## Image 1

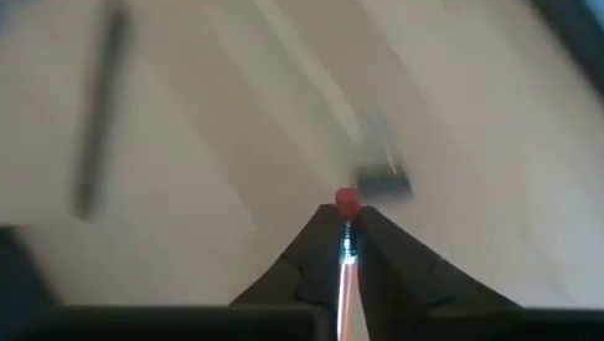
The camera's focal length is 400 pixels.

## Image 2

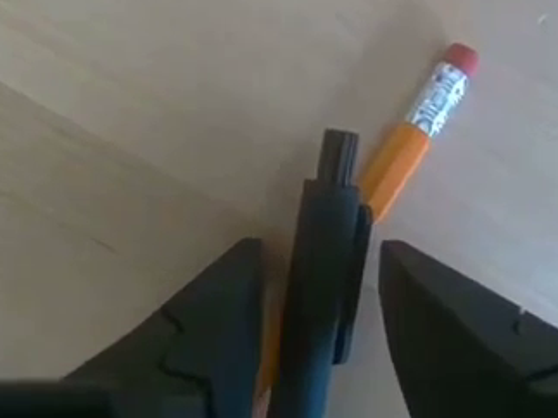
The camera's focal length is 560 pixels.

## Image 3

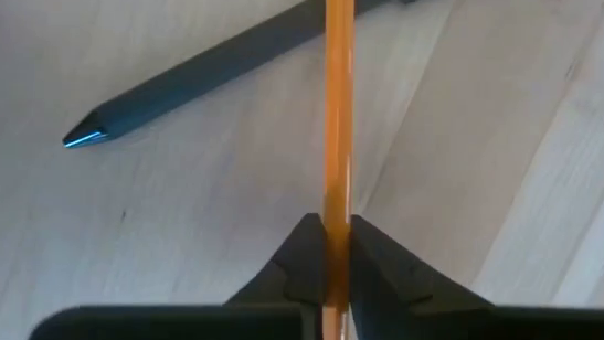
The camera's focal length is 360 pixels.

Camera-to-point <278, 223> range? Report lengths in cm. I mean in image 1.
26.6 cm.
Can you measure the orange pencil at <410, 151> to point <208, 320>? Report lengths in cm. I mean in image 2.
6.1 cm.
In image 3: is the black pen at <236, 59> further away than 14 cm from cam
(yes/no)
No.
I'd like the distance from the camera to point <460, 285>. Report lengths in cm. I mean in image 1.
6.6 cm.
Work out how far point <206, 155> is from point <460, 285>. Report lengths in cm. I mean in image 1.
22.2 cm.
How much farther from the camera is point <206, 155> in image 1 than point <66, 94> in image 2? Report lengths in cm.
15.7 cm.
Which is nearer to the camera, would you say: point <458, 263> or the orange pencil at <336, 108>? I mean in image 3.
The orange pencil at <336, 108>.
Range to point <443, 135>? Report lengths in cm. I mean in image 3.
12.2 cm.
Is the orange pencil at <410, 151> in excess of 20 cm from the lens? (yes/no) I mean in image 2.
No.
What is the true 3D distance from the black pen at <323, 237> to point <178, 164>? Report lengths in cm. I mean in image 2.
3.3 cm.
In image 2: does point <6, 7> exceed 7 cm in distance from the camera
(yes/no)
Yes.
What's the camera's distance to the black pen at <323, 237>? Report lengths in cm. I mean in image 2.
10.9 cm.
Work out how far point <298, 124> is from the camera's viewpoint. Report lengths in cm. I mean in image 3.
11.3 cm.
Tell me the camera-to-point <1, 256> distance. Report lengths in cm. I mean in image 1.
24.1 cm.
